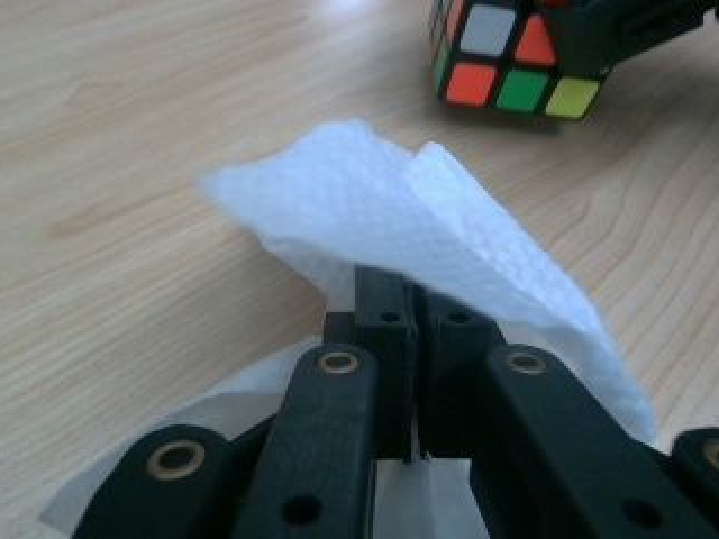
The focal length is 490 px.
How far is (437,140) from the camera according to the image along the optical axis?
0.185m

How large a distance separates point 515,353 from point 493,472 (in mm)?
18

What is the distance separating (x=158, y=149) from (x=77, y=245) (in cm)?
4.5

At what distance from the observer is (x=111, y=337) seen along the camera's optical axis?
12.6 cm

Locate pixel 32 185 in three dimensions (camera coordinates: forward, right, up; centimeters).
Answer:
(15.2, -10.3, 2.7)

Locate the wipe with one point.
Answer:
(410,225)

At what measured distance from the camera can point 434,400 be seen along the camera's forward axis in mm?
80

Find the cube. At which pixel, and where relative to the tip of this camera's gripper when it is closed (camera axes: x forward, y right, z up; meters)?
[508, 57], offset (0.043, 0.039, 0.076)

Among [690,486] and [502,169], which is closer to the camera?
[690,486]

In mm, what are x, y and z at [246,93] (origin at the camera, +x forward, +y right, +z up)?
(190, -44, 69)

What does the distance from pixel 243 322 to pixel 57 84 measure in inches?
5.04

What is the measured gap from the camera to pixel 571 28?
0.469ft

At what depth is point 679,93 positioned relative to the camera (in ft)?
0.729

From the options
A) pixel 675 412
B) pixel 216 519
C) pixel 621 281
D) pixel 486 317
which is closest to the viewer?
pixel 216 519

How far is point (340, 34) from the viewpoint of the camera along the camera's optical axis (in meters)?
0.222

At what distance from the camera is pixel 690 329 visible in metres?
0.146

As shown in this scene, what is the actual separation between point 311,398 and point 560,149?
0.164m

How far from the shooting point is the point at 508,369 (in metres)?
0.070

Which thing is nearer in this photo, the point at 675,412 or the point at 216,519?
the point at 216,519
